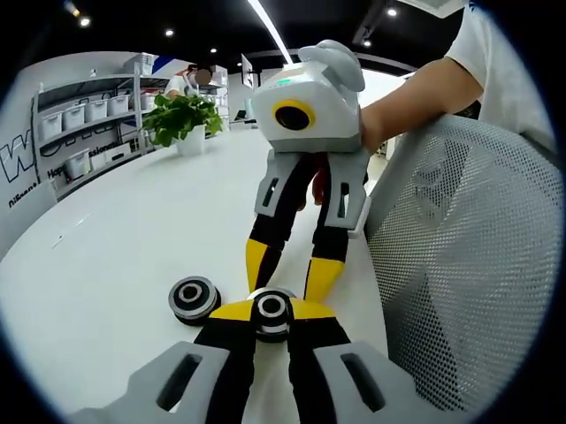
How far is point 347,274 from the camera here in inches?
6.68

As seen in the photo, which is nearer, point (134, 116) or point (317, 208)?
point (317, 208)

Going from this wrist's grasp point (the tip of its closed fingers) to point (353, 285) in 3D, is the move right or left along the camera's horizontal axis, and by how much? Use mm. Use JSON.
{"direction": "right", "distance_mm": 65}

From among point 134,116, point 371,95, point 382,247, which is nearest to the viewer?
point 382,247

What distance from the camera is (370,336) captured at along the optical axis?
0.110 metres

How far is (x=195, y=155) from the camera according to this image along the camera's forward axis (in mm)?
698

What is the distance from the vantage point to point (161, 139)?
630 millimetres

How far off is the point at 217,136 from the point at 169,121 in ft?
2.665

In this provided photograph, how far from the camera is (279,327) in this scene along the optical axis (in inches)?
4.42

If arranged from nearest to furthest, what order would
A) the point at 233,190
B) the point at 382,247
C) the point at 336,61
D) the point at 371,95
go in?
the point at 336,61 < the point at 382,247 < the point at 233,190 < the point at 371,95

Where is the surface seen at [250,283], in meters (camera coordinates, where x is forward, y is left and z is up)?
(0.146, 0.024, -0.056)

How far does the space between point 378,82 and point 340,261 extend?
21.083 ft

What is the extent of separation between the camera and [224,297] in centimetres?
14.8

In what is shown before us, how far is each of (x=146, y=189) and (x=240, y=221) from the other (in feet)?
1.086

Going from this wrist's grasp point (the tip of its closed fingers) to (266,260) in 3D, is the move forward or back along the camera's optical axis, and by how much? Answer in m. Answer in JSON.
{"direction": "forward", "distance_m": 0.034}

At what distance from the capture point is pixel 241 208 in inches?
11.35

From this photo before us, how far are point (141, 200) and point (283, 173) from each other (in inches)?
13.97

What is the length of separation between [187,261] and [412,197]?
0.887ft

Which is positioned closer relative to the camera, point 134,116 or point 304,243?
point 304,243

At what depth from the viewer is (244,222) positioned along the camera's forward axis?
0.836 ft

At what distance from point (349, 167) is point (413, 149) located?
15.0 centimetres

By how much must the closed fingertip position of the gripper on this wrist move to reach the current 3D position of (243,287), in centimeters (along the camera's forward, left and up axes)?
(4.3, 3.6, -0.7)

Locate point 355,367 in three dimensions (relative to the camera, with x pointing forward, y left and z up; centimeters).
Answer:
(4.6, -2.7, -5.4)

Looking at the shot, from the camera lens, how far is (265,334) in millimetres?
109

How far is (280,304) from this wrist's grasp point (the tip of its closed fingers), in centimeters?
1.1

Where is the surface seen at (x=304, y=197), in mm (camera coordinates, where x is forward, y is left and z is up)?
(186, -25, 18)
